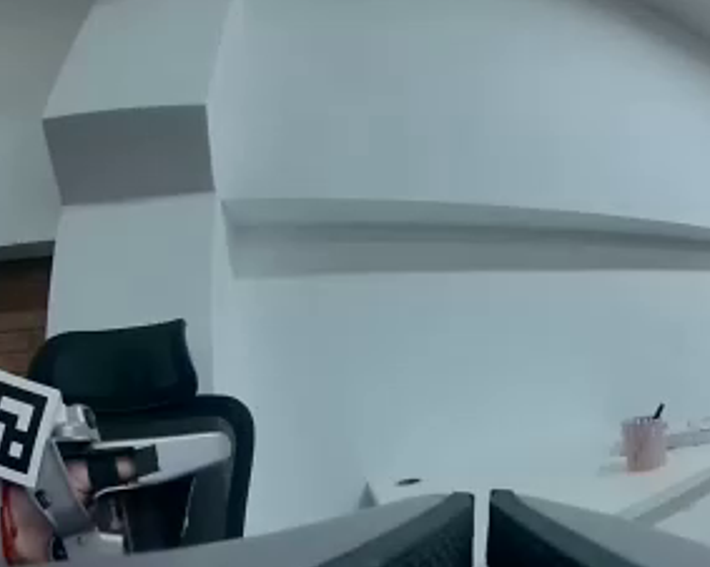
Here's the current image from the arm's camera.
[INFO] point (440,482) vs point (538,13) farther: point (538,13)
[INFO] pixel of the table: (693,480)
[INFO] point (452,242) range from camera: 121.1 centimeters
[INFO] pen holder position in the image: (646,442)
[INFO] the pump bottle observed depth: no pump bottle in view
